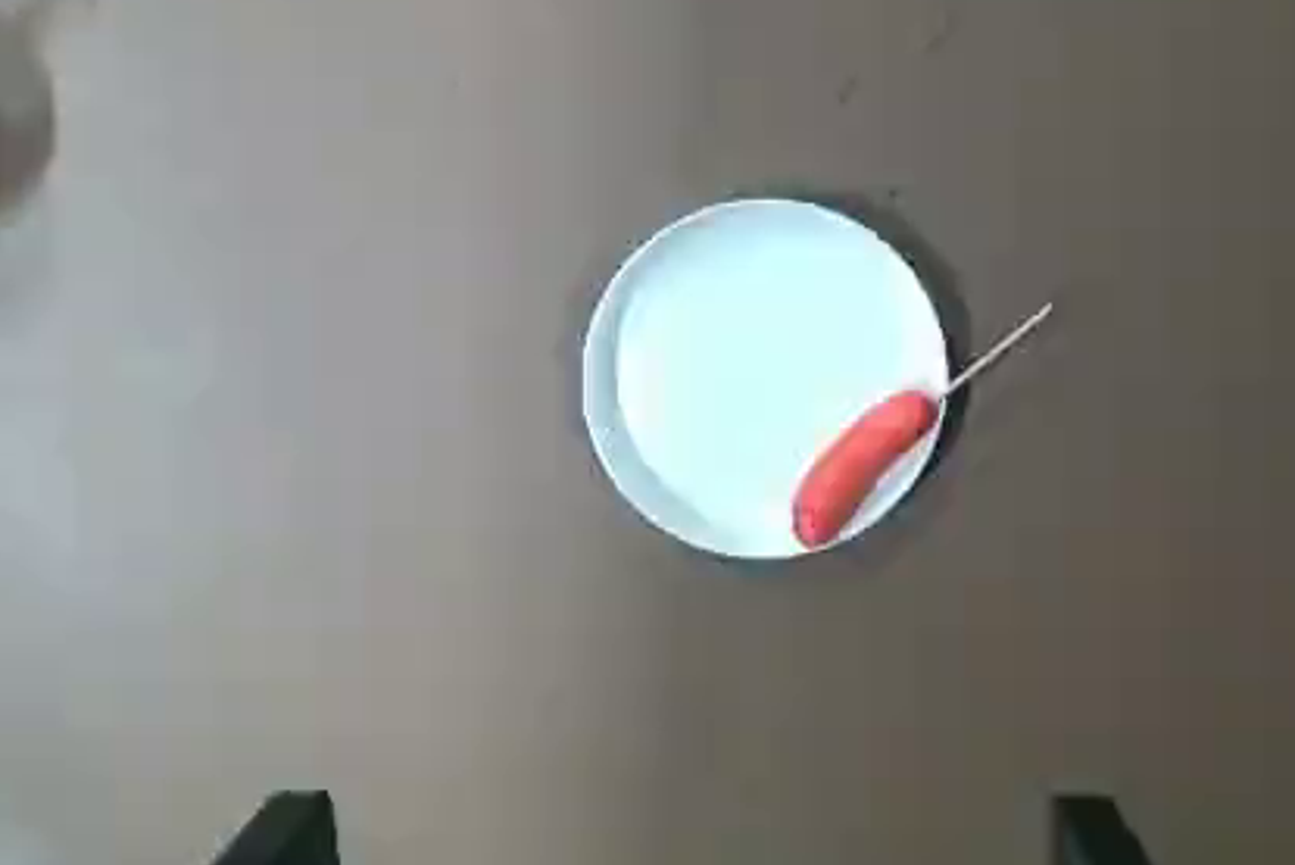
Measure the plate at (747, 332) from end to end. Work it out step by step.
Physical size ~ 18.4 cm
Opposite edges: (636, 507), (863, 225)
Apparent size = sqrt((863 - 636)**2 + (507 - 225)**2) = 362 px
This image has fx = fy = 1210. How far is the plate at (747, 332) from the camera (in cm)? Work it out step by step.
Distance = focal length * physical size / apparent size = 1210 * 18.4 / 362 = 61.5 cm
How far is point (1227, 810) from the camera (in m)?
0.681
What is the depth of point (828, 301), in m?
0.614
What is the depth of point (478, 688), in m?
0.652
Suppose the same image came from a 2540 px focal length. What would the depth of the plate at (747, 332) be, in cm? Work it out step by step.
Distance = focal length * physical size / apparent size = 2540 * 18.4 / 362 = 129.1 cm
